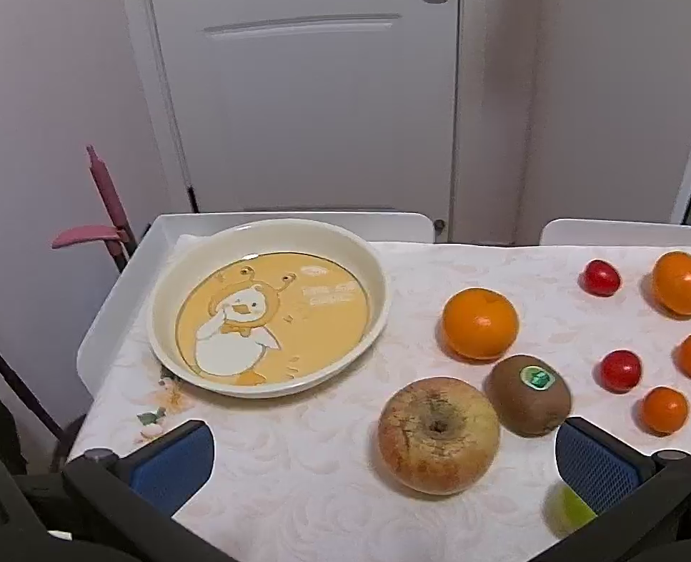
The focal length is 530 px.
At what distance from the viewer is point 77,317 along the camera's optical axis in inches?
41.69

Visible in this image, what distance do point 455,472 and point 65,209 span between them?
1.013 meters

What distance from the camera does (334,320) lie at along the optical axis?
0.427 m

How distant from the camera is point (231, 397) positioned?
1.250 ft

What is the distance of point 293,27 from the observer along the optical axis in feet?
3.852

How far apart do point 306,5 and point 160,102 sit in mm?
471

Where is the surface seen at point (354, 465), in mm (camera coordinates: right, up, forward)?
(5, -120, 332)

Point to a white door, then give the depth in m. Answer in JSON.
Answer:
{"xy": [307, 8], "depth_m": 1.140}

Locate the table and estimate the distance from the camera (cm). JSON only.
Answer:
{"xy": [286, 495], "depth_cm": 31.8}

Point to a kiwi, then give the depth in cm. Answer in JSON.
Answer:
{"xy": [530, 396], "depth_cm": 32.2}

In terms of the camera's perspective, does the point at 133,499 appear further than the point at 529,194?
No

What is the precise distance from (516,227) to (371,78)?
1.980ft

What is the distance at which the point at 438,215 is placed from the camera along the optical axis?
1494 millimetres

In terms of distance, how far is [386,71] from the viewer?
1.227 m

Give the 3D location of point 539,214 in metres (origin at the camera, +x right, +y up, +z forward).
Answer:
(0.462, 0.161, 1.208)

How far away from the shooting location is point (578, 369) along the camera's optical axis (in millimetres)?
376

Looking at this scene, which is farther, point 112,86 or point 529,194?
point 529,194

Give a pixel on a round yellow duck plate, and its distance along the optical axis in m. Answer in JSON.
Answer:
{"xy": [164, 302], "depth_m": 0.429}

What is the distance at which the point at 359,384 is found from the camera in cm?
38.3

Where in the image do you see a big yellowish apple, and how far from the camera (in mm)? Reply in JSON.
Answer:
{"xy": [439, 435], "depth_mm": 283}

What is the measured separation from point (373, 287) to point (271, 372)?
111 mm

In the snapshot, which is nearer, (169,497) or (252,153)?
(169,497)
